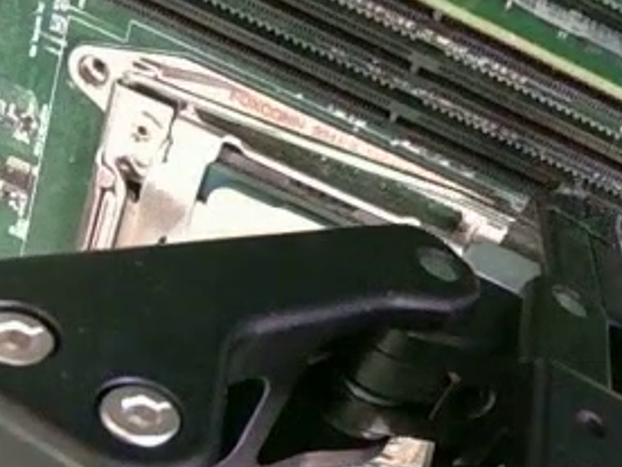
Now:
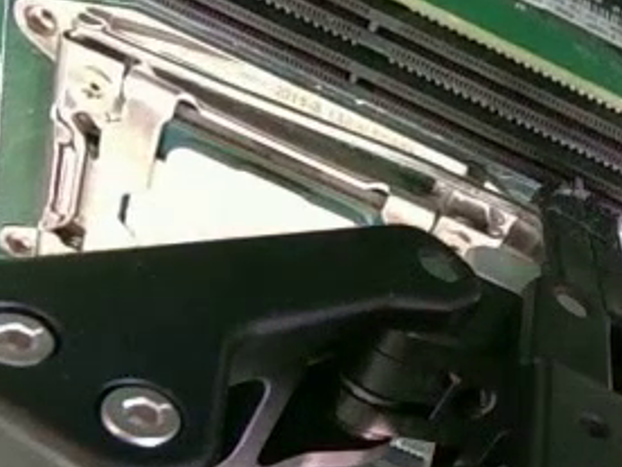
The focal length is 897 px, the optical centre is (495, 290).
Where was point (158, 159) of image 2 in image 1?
[199, 200]
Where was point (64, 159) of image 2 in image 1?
[104, 202]
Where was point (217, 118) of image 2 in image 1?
[259, 158]
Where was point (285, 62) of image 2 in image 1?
[327, 104]
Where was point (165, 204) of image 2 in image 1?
hidden
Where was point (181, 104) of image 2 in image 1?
[225, 147]
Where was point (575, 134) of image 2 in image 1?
[597, 164]
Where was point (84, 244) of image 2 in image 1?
hidden
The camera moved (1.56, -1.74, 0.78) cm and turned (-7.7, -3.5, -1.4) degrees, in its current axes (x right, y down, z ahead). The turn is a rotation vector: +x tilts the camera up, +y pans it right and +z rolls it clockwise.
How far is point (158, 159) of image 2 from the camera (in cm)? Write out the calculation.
Same point in image 1: (199, 200)
Lens distortion: small
Without the rotation = (199, 200) rotated by (7.7, 3.5, 1.4) degrees = (256, 72)
Parallax in x = 256 - 158 = 98 px
Pixels from centre = 256 - 495 = -239 px
Depth = (focal length * move right - pixels from centre * move ahead) / parallax = (897 * 1.56 - (-239) * 0.78) / 98 = (1399.32 - (-186.42)) / 98 = 1585.74 / 98 = 16.2 cm
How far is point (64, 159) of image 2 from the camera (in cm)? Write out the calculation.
Same point in image 1: (104, 202)
Lens distortion: small
Without the rotation = (104, 202) rotated by (7.7, 3.5, 1.4) degrees = (163, 73)
Parallax in x = 163 - 64 = 99 px
Pixels from centre = 163 - 495 = -332 px
Depth = (focal length * move right - pixels from centre * move ahead) / parallax = (897 * 1.56 - (-332) * 0.78) / 99 = (1399.32 - (-258.96)) / 99 = 1658.28 / 99 = 16.8 cm
